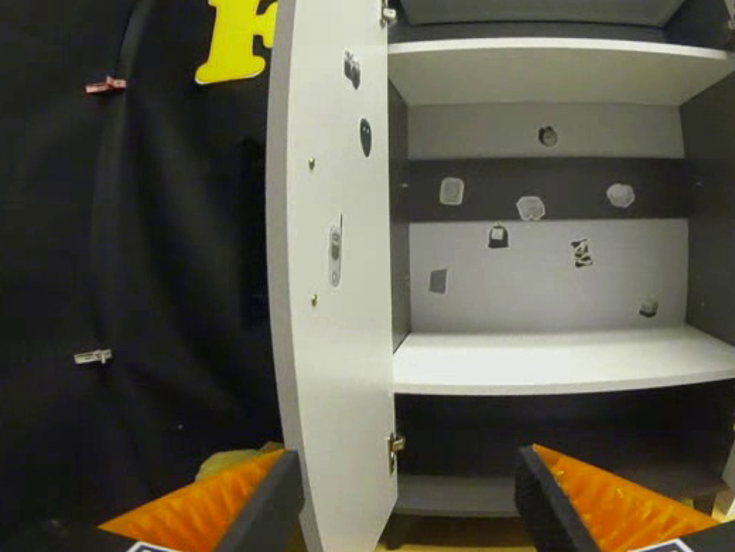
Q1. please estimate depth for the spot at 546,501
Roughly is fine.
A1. About 0.11 metres.

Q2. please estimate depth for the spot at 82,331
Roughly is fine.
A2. About 0.89 metres.

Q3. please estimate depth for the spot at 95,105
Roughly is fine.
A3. About 0.90 metres.

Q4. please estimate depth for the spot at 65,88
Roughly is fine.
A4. About 0.79 metres.

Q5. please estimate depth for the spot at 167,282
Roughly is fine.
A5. About 0.99 metres.

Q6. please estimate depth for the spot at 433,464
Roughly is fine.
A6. About 0.60 metres.

